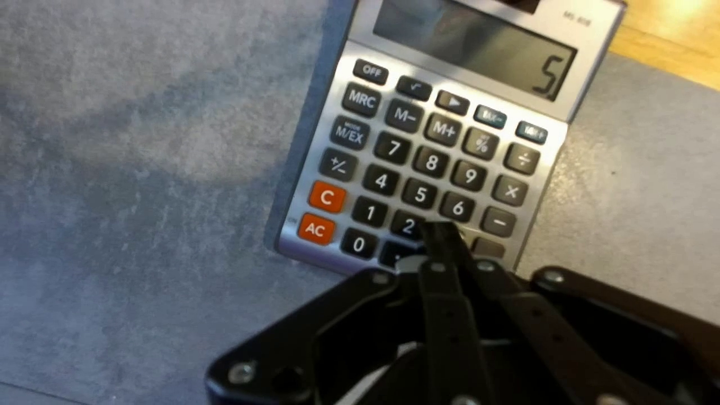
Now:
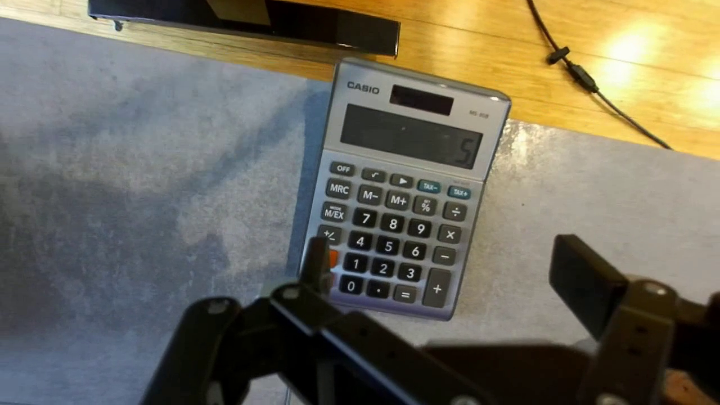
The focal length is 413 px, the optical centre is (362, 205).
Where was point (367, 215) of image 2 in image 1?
[396, 143]
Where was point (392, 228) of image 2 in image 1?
[430, 169]
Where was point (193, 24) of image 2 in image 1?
out of view
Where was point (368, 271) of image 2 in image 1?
[386, 227]
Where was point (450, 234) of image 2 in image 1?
[511, 190]
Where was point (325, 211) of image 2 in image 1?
[337, 129]
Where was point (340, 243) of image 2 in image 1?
[352, 179]
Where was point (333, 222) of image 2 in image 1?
[346, 147]
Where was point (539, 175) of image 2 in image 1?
[640, 134]
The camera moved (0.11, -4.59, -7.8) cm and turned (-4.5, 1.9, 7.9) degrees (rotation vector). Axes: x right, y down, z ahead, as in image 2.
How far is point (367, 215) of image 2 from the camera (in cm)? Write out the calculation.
In image 1: (396, 143)
Lens distortion: small
Corrected for the turn = (396, 143) rotated by (4.5, -1.9, -7.9) degrees = (371, 106)
Parallax in y = 106 − 215 = -109 px
Pixels from centre = 106 − 205 = -99 px
Depth = (focal length × move down − pixels from centre × move ahead) ÷ parallax = (413 × (-4.59) − (-99) × (-7.8)) ÷ (-109) = (-1895.67 − 772.2) ÷ (-109) = -2667.87 ÷ (-109) = 24.5 cm
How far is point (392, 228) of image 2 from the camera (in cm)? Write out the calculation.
In image 1: (430, 169)
Lens distortion: small
Corrected for the turn = (430, 169) rotated by (4.5, -1.9, -7.9) degrees = (409, 128)
Parallax in y = 128 − 228 = -100 px
Pixels from centre = 128 − 205 = -77 px
Depth = (focal length × move down − pixels from centre × move ahead) ÷ parallax = (413 × (-4.59) − (-77) × (-7.8)) ÷ (-100) = (-1895.67 − 600.6) ÷ (-100) = -2496.27 ÷ (-100) = 25.0 cm
